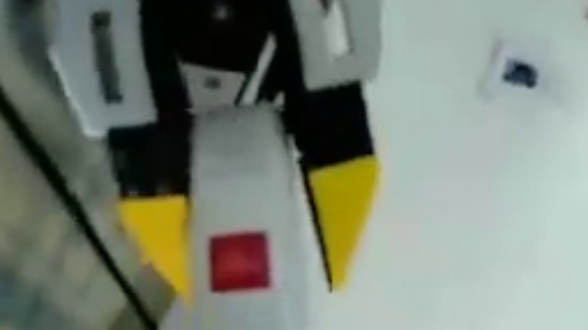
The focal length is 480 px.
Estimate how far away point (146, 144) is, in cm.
13.0
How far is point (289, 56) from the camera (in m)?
0.126
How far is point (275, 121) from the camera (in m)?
0.137
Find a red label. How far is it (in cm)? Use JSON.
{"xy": [240, 255], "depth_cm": 11.9}
